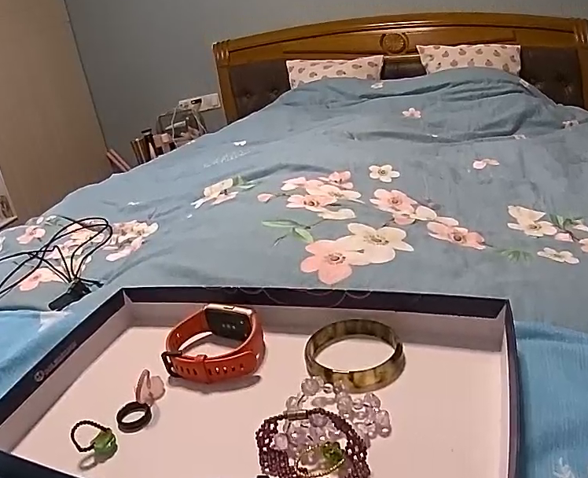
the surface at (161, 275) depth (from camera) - 602 mm
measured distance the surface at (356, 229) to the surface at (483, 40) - 1716 mm
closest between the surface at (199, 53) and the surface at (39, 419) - the surface at (39, 419)
